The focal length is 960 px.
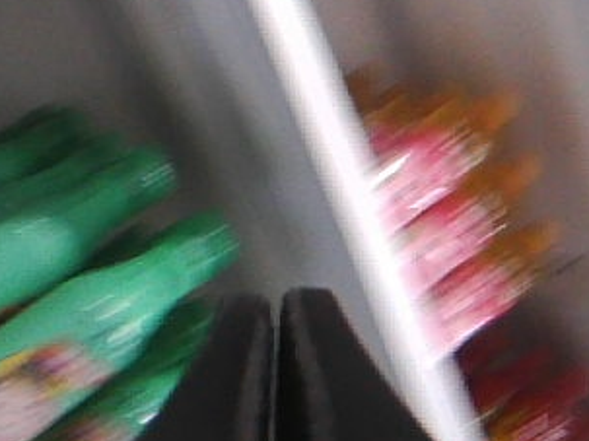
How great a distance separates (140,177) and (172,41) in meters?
0.151

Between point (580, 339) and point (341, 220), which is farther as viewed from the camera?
point (580, 339)

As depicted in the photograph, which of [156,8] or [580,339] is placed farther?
[580,339]

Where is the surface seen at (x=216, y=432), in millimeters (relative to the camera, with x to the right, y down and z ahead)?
(-7, 18, 85)

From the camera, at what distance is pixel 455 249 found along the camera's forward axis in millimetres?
724

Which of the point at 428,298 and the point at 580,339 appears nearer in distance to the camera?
the point at 428,298

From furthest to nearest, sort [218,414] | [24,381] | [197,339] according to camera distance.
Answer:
[197,339] > [24,381] > [218,414]

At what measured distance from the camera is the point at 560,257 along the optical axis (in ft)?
2.715

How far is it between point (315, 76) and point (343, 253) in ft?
0.600

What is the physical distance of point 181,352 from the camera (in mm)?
680

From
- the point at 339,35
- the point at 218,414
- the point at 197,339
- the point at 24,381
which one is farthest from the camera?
the point at 339,35

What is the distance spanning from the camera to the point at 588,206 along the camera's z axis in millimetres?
775

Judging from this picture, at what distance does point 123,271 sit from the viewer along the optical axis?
23.91 inches

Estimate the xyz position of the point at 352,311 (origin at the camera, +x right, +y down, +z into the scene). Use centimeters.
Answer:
(4.8, 7.5, 79.9)

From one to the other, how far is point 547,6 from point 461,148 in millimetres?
127

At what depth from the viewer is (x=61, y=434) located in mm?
639

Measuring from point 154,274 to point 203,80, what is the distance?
207 mm

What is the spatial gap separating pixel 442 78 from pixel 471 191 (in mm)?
137

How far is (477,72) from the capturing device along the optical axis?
31.41 inches

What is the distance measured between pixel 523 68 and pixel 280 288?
0.295 metres

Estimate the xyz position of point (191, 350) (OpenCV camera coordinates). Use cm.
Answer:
(-7.2, 9.0, 67.8)

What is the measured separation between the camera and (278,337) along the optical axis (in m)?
0.106

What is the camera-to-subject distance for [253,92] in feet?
2.266
